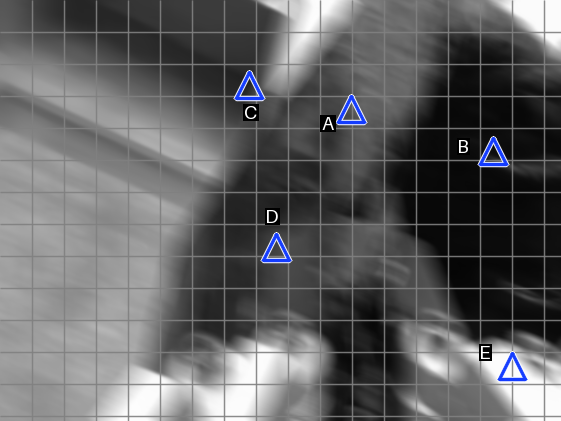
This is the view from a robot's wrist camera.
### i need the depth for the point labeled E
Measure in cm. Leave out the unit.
7.4

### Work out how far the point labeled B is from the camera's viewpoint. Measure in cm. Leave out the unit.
21.9

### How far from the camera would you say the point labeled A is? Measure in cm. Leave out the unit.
11.8

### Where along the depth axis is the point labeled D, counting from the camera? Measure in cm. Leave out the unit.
10.7

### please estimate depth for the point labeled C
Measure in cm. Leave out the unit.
86.4

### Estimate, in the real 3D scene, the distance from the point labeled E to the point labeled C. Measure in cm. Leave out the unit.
82.2

